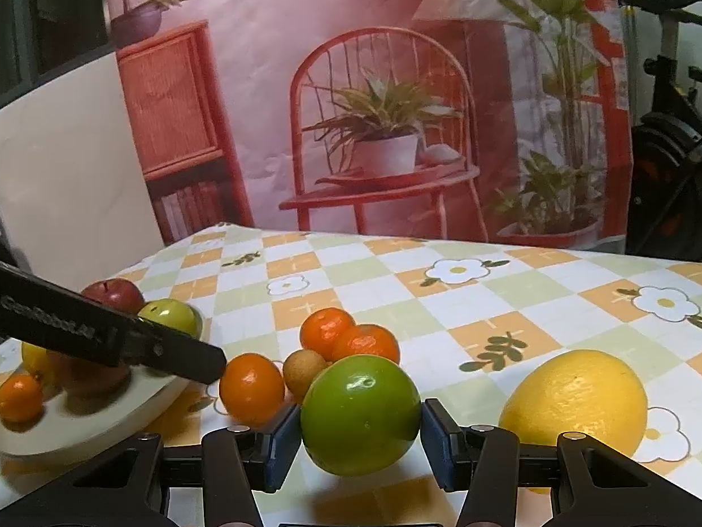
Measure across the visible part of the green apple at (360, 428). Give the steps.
Real size ~ 4.1 cm
Opposite edges: (360, 354), (360, 476)
Size in the image = 476 - 354 = 122 px
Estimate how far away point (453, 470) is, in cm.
9.5
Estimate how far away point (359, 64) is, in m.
0.77
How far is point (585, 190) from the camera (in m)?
0.99
